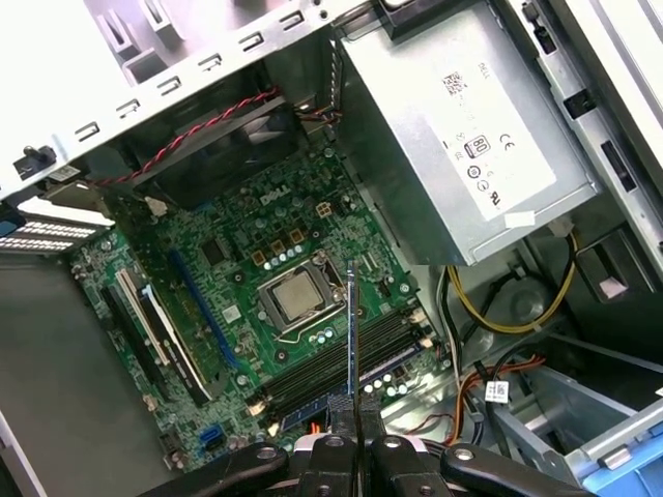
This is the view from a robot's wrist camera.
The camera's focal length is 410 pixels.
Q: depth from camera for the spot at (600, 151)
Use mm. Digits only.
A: 200
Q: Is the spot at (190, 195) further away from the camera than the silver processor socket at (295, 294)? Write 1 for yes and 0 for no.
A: 0
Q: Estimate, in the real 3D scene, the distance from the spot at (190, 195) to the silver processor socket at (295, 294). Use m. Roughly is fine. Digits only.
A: 0.12
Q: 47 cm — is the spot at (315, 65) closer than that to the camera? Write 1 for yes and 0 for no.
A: 1
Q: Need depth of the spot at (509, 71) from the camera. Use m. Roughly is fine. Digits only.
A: 0.21
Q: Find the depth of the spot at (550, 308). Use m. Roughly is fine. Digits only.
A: 0.30
